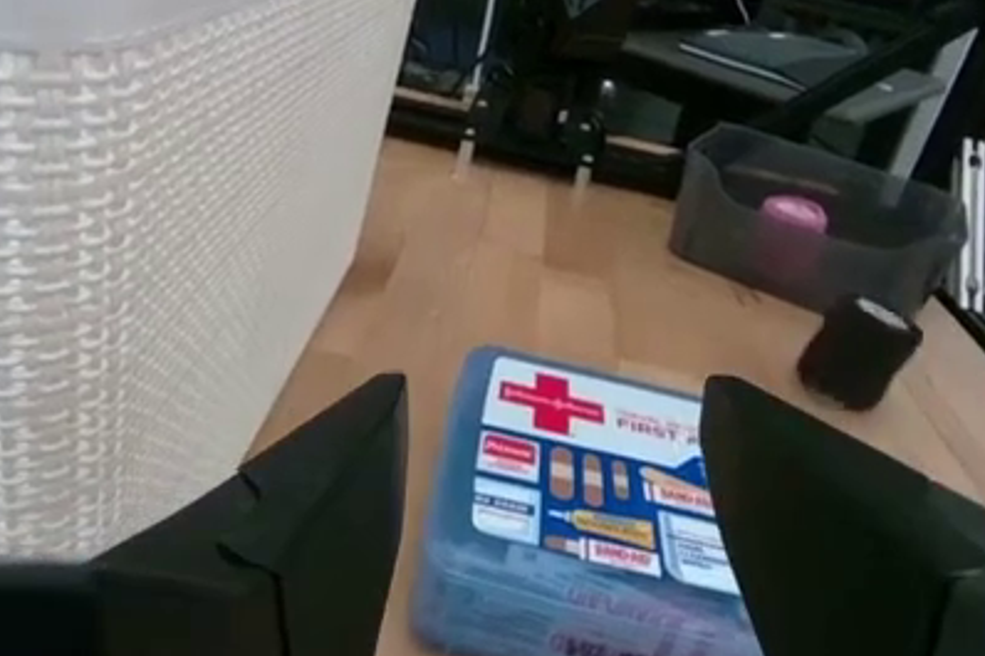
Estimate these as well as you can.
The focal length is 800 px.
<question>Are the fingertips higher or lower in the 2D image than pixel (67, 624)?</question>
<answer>higher</answer>
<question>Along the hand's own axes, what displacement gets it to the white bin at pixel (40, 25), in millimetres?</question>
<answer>77 mm to the left / 49 mm up / 30 mm forward</answer>
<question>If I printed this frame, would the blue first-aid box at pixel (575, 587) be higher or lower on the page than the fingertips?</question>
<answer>lower</answer>
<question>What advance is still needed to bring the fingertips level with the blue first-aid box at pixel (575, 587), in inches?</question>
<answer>4.5 in</answer>
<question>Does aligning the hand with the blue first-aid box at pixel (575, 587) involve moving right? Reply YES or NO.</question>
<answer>YES</answer>
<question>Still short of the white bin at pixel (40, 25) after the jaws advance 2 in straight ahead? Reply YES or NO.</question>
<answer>NO</answer>
